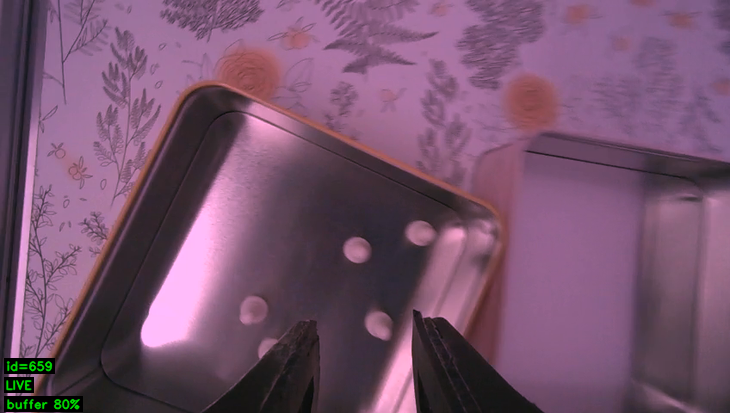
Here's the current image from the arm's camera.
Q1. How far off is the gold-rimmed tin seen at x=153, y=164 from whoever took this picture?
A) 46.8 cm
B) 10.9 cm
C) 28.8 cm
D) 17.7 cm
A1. D

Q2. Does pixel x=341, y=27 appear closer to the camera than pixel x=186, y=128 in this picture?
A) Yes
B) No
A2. B

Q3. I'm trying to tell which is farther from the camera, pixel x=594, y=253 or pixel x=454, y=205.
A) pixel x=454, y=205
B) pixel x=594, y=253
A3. B

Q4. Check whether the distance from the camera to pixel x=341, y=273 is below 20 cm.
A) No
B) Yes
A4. A

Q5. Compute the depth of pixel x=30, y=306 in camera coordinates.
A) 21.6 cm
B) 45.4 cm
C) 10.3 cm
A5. A

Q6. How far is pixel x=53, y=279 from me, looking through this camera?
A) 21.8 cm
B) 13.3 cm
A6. A

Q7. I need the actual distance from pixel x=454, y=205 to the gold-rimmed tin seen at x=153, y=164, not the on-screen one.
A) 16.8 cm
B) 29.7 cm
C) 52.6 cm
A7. A

